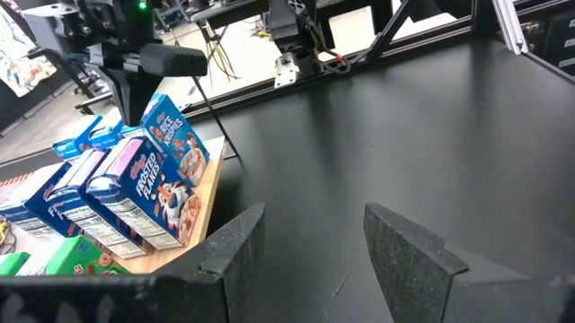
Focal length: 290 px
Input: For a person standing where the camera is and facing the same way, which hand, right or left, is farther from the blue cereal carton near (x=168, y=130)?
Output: Right
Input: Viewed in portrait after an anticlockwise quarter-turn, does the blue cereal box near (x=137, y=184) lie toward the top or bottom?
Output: Bottom
